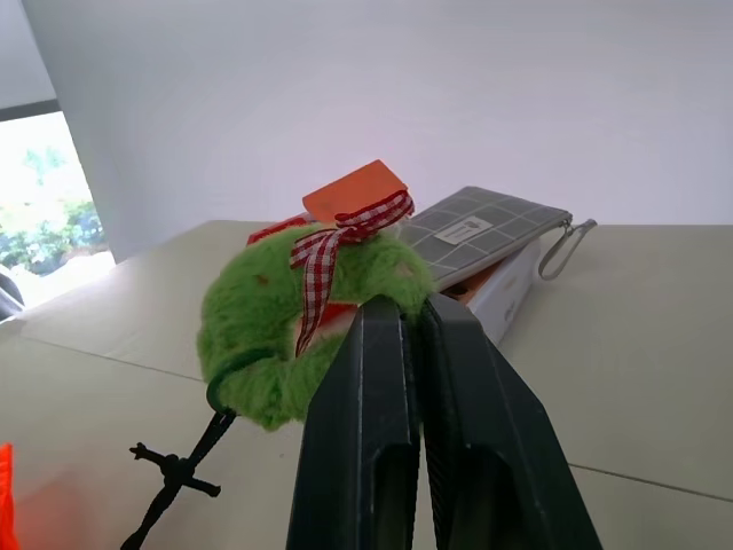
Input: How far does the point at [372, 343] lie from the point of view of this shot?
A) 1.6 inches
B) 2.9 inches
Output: B) 2.9 inches
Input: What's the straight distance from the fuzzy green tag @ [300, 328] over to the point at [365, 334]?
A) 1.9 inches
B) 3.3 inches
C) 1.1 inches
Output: A) 1.9 inches
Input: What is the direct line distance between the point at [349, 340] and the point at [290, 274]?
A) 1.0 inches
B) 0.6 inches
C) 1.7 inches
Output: C) 1.7 inches
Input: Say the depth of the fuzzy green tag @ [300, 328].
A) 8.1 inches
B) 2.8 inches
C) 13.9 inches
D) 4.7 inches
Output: D) 4.7 inches
